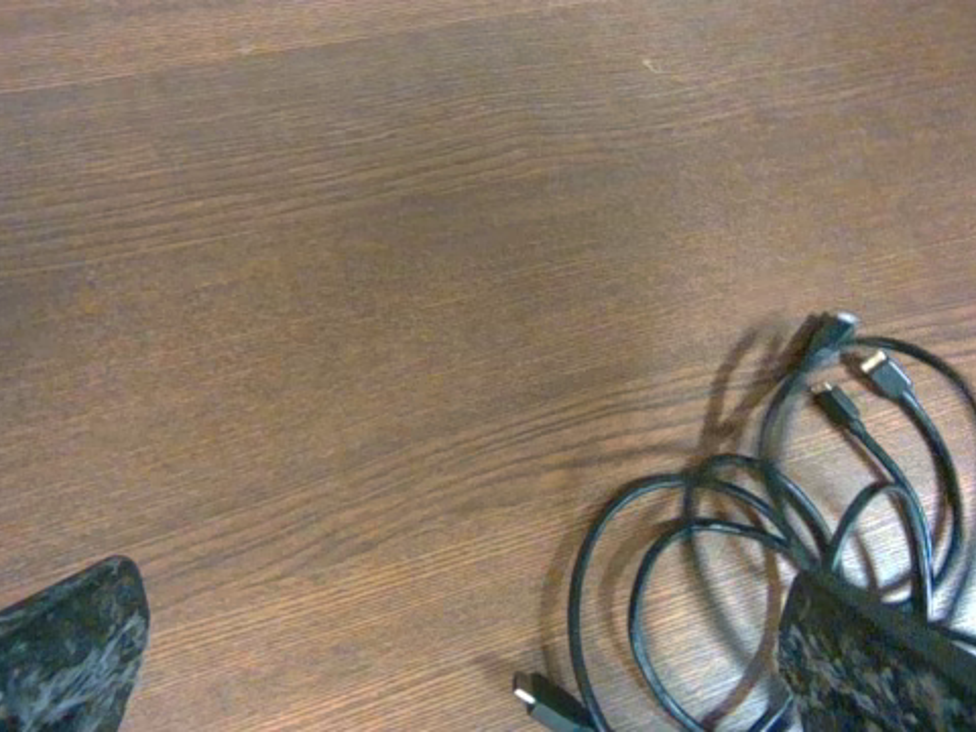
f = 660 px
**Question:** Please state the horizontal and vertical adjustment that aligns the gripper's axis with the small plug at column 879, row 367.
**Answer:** right 22.2cm, down 8.7cm

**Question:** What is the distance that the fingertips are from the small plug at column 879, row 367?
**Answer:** ~34.9cm

